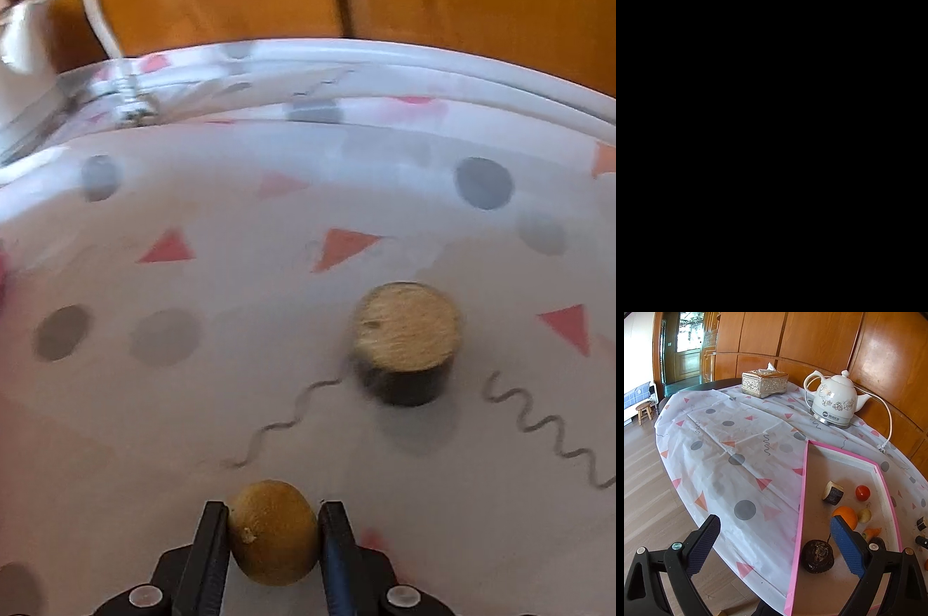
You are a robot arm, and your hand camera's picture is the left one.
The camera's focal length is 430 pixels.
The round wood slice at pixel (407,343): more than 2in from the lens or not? Yep
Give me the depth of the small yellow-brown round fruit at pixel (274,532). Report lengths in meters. 0.094m
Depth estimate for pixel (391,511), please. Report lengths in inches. 4.8in
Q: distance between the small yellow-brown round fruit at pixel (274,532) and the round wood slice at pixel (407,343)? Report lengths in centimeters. 6.9cm
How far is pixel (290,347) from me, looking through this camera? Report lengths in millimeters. 163mm
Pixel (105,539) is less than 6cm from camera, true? Nope
